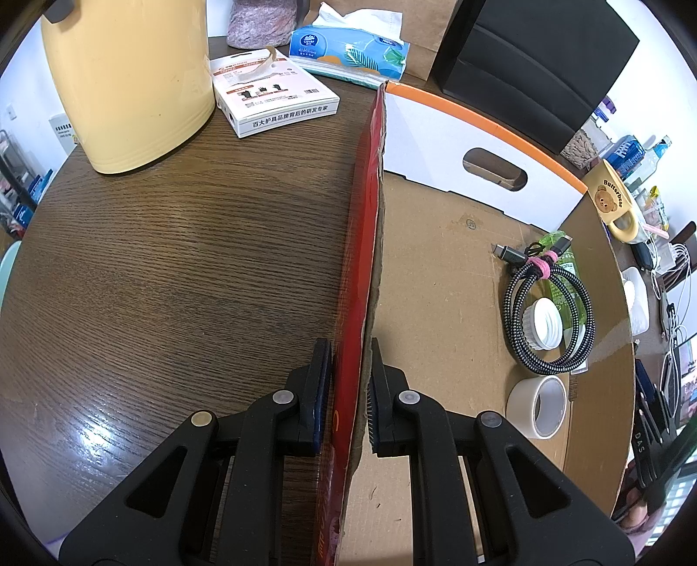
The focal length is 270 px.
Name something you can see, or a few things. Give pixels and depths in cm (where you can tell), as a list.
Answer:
- yellow jug [130,82]
- braided cable coil [513,313]
- white tape roll [540,407]: 14.6 cm
- white carton [274,100]: 18.5 cm

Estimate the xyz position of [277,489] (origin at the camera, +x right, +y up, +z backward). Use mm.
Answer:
(-16, -51, -48)

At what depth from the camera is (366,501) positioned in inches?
4.37

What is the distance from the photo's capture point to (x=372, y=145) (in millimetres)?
114

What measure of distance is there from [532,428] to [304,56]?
0.40m

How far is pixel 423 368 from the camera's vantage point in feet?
0.48

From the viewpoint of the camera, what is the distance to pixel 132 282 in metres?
0.13

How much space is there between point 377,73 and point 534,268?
0.25 metres

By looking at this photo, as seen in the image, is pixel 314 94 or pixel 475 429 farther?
pixel 314 94

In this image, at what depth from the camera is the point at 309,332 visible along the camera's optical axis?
14.4 centimetres

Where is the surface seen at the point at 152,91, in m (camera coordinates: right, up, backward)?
(-0.135, 0.129, -0.116)

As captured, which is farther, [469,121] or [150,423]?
[469,121]

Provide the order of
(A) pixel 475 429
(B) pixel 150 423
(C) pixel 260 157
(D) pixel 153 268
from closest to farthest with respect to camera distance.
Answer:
(A) pixel 475 429
(B) pixel 150 423
(D) pixel 153 268
(C) pixel 260 157

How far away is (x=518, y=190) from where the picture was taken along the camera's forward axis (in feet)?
0.63

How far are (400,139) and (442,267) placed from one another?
0.309 feet

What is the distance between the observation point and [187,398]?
11.6 cm

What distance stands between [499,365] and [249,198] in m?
0.20

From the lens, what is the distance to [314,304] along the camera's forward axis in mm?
151
